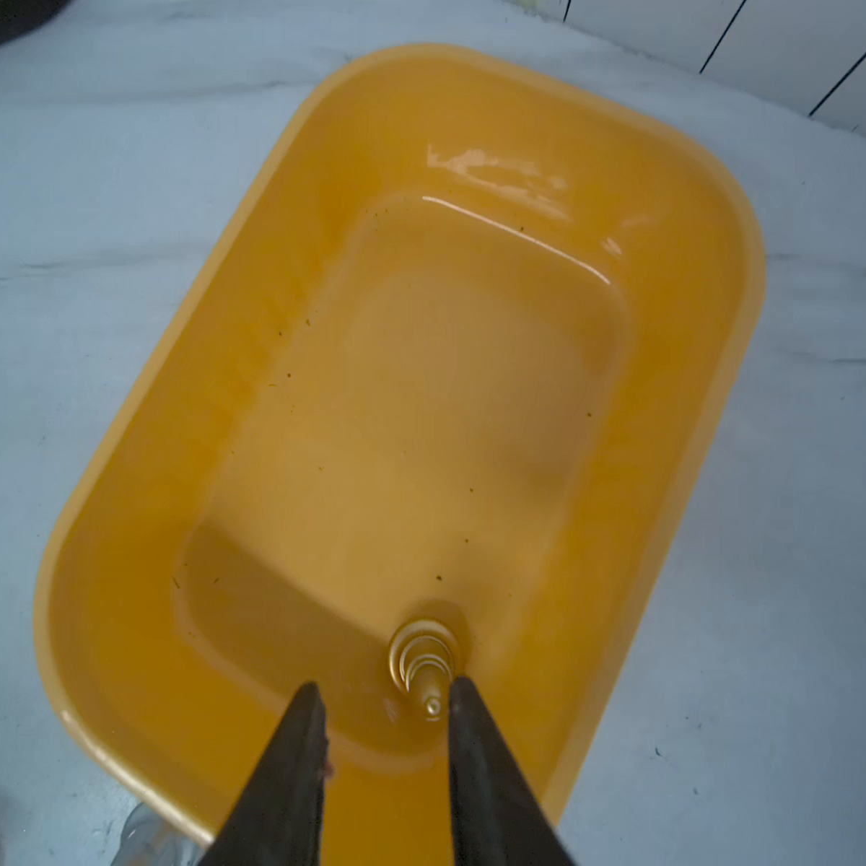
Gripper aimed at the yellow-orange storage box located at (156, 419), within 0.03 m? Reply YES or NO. NO
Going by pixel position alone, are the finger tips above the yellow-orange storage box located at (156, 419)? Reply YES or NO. NO
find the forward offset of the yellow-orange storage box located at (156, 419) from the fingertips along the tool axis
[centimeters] about 8.9 cm
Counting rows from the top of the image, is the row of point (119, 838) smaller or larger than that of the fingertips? larger
